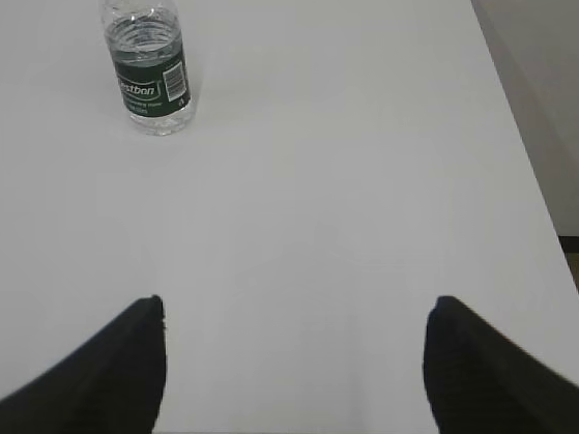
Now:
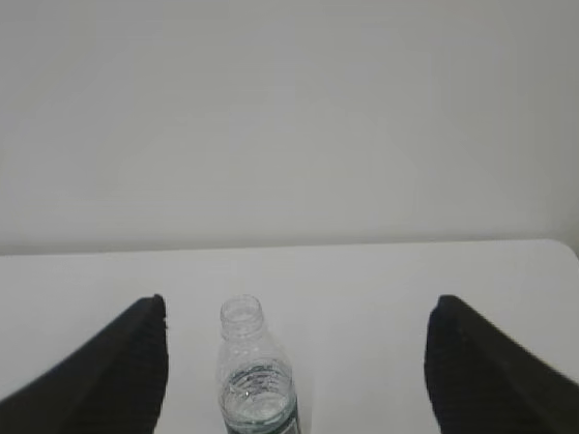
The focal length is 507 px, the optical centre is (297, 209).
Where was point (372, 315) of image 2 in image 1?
[266, 13]
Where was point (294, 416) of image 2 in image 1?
[181, 60]
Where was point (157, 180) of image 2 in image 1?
out of view
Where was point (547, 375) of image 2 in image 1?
on the gripper
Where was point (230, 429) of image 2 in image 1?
[118, 63]
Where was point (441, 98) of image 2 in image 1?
out of view
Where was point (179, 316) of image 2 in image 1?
[64, 1]
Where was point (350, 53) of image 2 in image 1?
out of view
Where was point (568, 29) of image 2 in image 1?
out of view
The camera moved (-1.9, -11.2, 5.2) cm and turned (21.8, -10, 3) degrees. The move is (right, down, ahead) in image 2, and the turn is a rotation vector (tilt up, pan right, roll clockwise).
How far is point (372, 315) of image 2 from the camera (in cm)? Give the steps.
Same point in image 1: (266, 13)
Lens distortion: small
Corrected for the turn = (266, 13) rotated by (-21.8, 10, -3) degrees = (350, 214)
Shift in y = 214 - 315 = -101 px
Pixels from centre = 214 - 209 = 5 px
Depth = (focal length * move down - pixels from centre * move ahead) / shift = (507 * (-11.2) - 5 * 5.2) / (-101) = (-5678.4 - 26) / (-101) = -5704.4 / (-101) = 56.5 cm
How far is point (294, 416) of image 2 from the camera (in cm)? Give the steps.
Same point in image 1: (181, 60)
Lens distortion: small
Corrected for the turn = (181, 60) rotated by (-21.8, 10, -3) degrees = (273, 262)
Shift in y = 262 - 416 = -154 px
Pixels from centre = 262 - 209 = 53 px
Depth = (focal length * move down - pixels from centre * move ahead) / shift = (507 * (-11.2) - 53 * 5.2) / (-154) = (-5678.4 - 275.6) / (-154) = -5954 / (-154) = 38.7 cm
